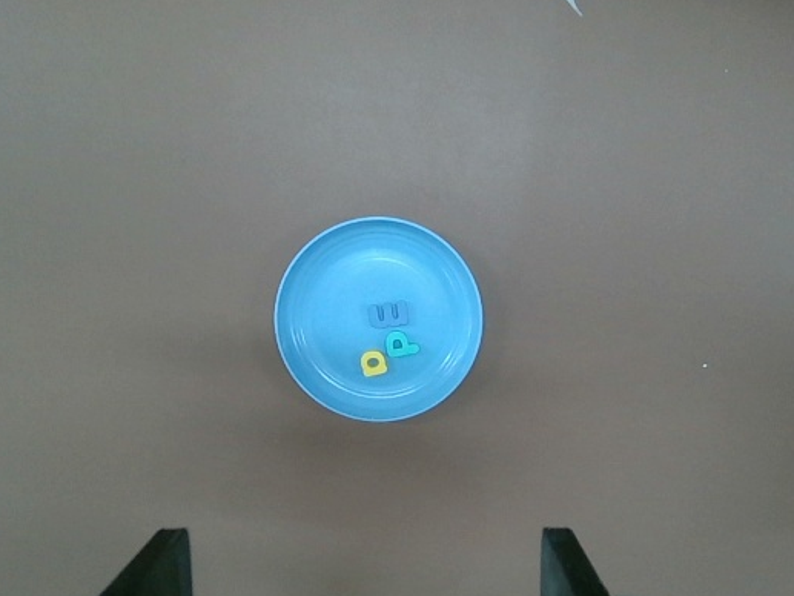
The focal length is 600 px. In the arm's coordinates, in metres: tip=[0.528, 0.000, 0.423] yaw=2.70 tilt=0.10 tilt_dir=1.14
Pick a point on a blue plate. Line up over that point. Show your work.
Blue plate: pixel (378, 304)
Going straight down, the gripper lands at: (394, 297)
Gap right in the picture: about -0.015 m
Gap up in the picture: about -0.007 m
Picture right, in the arm's axes = (cos(yaw), sin(yaw)) = (cos(2.70), sin(2.70)) = (-0.904, 0.427)
Picture up, in the arm's axes = (-sin(yaw), cos(yaw)) = (-0.427, -0.904)
Move = gap right * picture right + gap up * picture up = -0.015 * (-0.904, 0.427) + (-0.007) * (-0.427, -0.904) = (0.017, 0.000) m
New position = tip + move = (0.528, 0.000) + (0.017, 0.000) = (0.545, 0.000) m
Length of the move = sqrt(0.017^2 + 0.000^2) = 0.017 m
Lined up before the move (within 0.02 m)? 0.017 < 0.02, so yes
